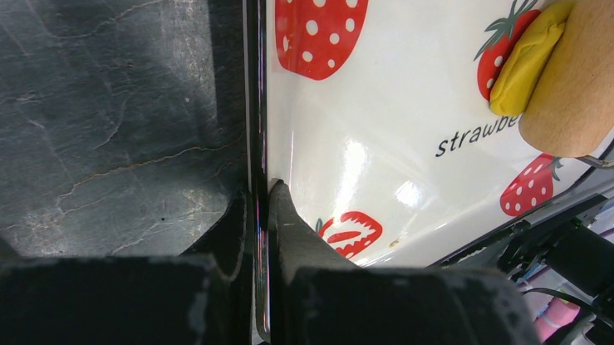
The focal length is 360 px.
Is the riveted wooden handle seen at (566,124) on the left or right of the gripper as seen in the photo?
Right
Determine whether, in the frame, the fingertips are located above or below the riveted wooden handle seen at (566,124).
Below
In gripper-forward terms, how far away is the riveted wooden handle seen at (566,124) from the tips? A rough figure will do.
5 centimetres
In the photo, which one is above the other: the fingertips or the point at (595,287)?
The fingertips
